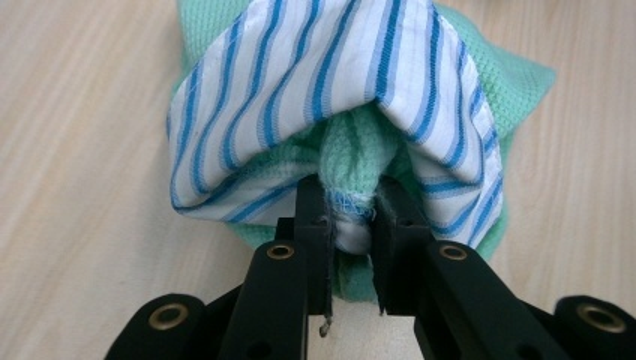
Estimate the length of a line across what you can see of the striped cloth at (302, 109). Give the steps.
Physical span ≈ 9.8 cm
Edges: (174, 97), (494, 127)
Span in the image = √((494 − 174)² + (127 − 97)²) = 321 px
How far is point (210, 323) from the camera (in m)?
0.06
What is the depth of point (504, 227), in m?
0.15
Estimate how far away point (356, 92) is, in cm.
7.2
